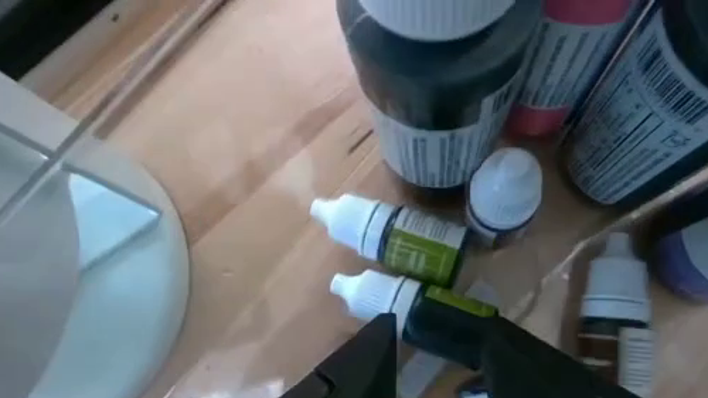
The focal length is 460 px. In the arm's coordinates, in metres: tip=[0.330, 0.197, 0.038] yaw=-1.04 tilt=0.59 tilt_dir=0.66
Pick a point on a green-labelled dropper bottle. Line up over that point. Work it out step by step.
Green-labelled dropper bottle: pixel (424, 317)
Going straight down, the gripper lands at: (448, 343)
Gap right in the picture: about -0.006 m
Gap up in the picture: about 0.007 m
Picture right, in the arm's axes = (cos(yaw), sin(yaw)) = (cos(-1.04), sin(-1.04)) = (0.506, -0.862)
Picture up, in the arm's axes = (-sin(yaw), cos(yaw)) = (0.862, 0.506)
Move = gap right * picture right + gap up * picture up = -0.006 * (0.506, -0.862) + 0.007 * (0.862, 0.506) = (0.003, 0.009) m
Target = tip + move = (0.330, 0.197) + (0.003, 0.009) = (0.333, 0.206) m
Distance to move = sqrt(0.003^2 + 0.009^2) = 0.009 m
Lined up before the move (within 0.02 m)? 0.009 < 0.02, so yes
